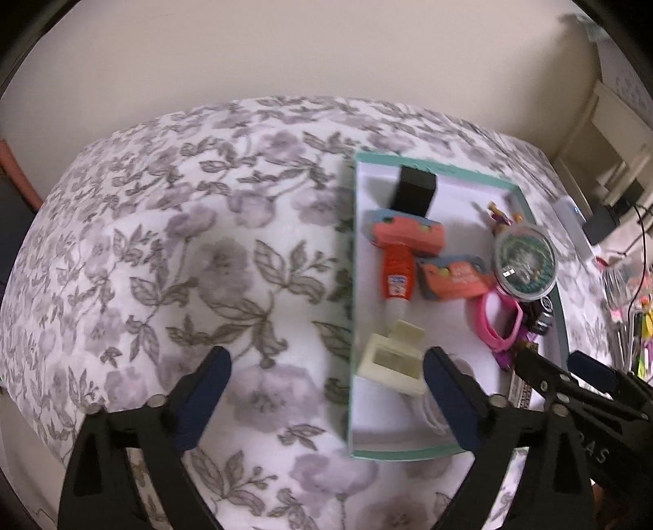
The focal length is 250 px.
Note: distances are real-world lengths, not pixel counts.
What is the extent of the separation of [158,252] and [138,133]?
40.7 centimetres

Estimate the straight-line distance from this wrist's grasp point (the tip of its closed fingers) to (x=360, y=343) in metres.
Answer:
0.074

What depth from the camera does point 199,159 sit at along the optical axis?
0.304m

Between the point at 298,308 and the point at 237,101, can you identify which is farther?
the point at 237,101

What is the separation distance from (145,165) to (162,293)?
271 millimetres

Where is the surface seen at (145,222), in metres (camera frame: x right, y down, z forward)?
(-0.232, -0.074, 0.256)

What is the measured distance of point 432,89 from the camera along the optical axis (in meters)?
0.344

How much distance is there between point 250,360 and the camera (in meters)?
0.194

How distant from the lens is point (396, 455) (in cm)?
14.2

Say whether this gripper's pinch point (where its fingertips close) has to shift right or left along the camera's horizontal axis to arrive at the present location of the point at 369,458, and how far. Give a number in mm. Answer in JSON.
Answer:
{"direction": "right", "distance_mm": 30}

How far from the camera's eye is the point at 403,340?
0.175 meters

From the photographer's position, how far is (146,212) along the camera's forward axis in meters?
0.263

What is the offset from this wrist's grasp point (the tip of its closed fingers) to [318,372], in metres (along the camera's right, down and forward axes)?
(-0.005, 0.038, 0.060)

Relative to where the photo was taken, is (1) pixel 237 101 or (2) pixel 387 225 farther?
(1) pixel 237 101

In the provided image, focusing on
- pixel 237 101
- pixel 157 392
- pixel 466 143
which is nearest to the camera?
pixel 157 392

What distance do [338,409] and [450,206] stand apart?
248 millimetres

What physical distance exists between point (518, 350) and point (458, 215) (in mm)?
164

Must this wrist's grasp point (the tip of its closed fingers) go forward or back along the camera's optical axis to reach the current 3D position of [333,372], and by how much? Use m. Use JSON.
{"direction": "forward", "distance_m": 0.060}

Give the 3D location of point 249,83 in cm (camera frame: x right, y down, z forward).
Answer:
(-15.2, -39.2, 36.8)

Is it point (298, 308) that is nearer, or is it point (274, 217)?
point (298, 308)

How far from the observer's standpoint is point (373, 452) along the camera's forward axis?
0.149 meters

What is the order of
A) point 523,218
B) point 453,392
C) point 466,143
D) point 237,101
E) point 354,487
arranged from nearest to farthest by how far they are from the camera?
1. point 453,392
2. point 354,487
3. point 523,218
4. point 466,143
5. point 237,101

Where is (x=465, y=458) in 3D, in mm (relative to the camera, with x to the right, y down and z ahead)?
(121, 154, 152)

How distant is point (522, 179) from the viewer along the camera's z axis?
0.303 meters

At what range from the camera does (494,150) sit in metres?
0.332

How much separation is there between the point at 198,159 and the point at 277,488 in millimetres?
407

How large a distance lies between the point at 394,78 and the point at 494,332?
0.451m
